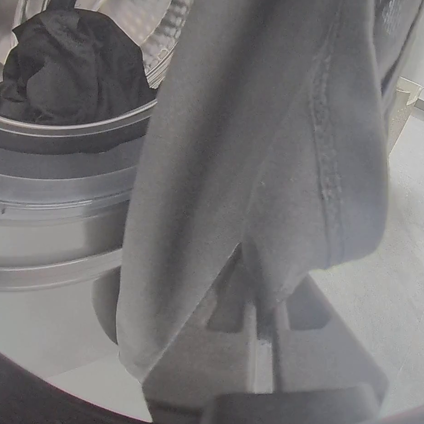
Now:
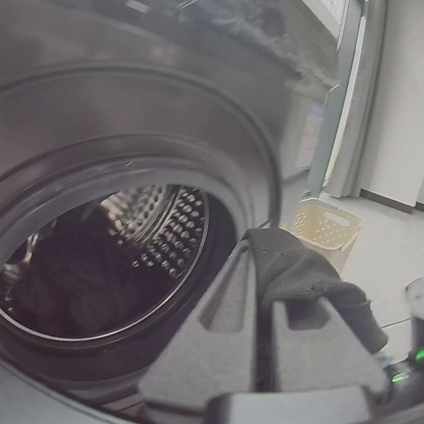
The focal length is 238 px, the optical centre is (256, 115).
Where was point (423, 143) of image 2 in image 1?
out of view
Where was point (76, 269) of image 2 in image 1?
[54, 30]
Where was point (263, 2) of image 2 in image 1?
out of view
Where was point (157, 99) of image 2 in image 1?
out of view
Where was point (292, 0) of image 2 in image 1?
out of view
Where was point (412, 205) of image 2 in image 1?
out of view
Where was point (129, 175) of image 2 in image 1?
moved
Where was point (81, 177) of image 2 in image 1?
moved
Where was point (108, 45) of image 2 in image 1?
out of view
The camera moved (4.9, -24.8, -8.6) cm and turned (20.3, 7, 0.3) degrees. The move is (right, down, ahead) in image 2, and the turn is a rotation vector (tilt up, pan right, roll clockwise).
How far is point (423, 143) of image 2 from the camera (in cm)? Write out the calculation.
Same point in image 1: out of view, so can't triangulate
Estimated depth ≈ 194.8 cm
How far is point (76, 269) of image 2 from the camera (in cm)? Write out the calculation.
Same point in image 1: (54, 30)
Lens distortion: too large to triangulate
Estimated depth ≈ 26.0 cm
